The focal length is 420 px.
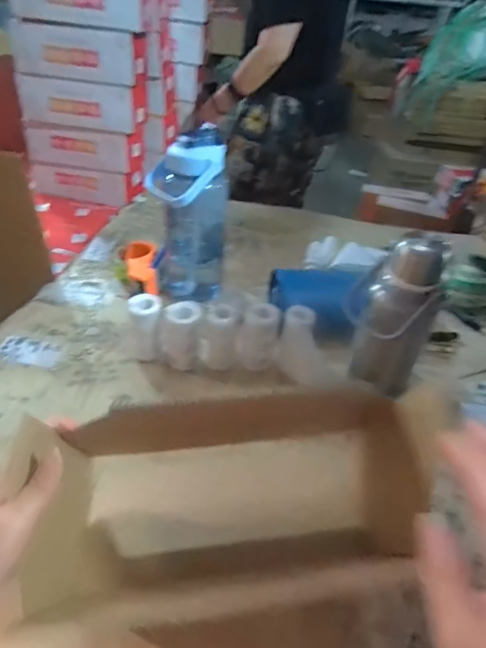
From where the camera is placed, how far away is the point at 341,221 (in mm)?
1165

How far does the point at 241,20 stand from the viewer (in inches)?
72.20

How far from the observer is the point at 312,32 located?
127.8 cm

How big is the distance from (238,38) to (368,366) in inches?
71.35

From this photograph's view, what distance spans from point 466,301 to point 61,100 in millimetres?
1141

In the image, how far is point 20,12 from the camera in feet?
3.323

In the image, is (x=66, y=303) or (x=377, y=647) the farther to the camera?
(x=66, y=303)

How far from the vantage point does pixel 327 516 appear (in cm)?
52.7

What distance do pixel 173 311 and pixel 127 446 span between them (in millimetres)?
210

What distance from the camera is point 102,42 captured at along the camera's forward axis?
1.038 metres

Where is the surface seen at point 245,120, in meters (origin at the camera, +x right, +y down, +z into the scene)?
(0.009, -0.701, 1.436)

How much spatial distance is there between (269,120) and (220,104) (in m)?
0.177

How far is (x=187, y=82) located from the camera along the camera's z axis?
1495 mm

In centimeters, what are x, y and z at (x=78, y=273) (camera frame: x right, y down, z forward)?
(-34.1, -10.5, 86.7)

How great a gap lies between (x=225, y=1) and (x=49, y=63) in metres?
0.892

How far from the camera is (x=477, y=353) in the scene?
29.73 inches

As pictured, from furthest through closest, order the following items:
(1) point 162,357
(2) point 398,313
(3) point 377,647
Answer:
(1) point 162,357 > (2) point 398,313 > (3) point 377,647

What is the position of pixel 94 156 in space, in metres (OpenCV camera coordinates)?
(-0.432, -0.489, 1.216)

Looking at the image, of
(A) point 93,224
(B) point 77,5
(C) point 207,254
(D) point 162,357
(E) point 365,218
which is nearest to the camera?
(D) point 162,357

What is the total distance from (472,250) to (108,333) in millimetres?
990

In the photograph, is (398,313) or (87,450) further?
(398,313)

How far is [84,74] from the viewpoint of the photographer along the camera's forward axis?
108.4 cm

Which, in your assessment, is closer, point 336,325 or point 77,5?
point 336,325
